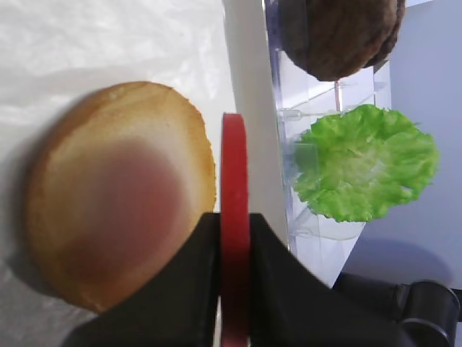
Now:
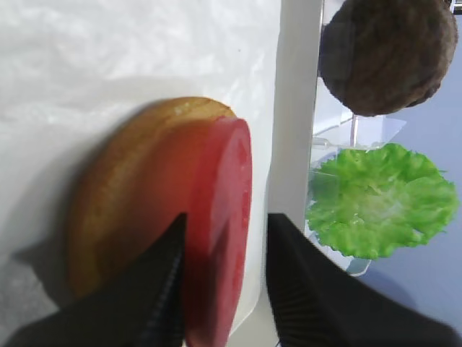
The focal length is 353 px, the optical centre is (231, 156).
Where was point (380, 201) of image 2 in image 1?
[362, 162]
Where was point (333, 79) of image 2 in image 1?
[294, 50]
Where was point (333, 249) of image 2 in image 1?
[326, 217]
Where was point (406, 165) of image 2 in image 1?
[382, 124]
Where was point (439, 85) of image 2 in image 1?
[395, 39]
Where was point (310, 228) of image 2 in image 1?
[301, 200]
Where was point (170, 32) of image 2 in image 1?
[99, 24]
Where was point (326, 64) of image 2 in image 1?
[285, 37]
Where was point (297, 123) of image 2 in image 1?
[258, 97]
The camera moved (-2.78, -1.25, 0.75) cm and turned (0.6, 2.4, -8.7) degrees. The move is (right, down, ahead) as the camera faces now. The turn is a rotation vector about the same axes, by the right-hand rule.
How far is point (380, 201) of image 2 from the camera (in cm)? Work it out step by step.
In image 1: (362, 162)
Lens distortion: small
Without the rotation = (362, 162) rotated by (-0.6, -2.4, 8.7) degrees = (343, 184)
Disparity in x = 343 - 380 = -37 px
Pixels from centre = 343 - 231 = 112 px
Depth = (focal length · move right - pixels from centre · move ahead) / disparity = (353 · (-2.78) - 112 · 0.75) / (-37) = (-981.34 - 84) / (-37) = -1065.34 / (-37) = 28.8 cm
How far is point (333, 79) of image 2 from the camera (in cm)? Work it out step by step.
In image 1: (294, 50)
Lens distortion: small
Without the rotation = (294, 50) rotated by (-0.6, -2.4, 8.7) degrees = (294, 64)
Disparity in x = 294 - 333 = -39 px
Pixels from centre = 294 - 231 = 63 px
Depth = (focal length · move right - pixels from centre · move ahead) / disparity = (353 · (-2.78) - 63 · 0.75) / (-39) = (-981.34 - 47.25) / (-39) = -1028.59 / (-39) = 26.4 cm
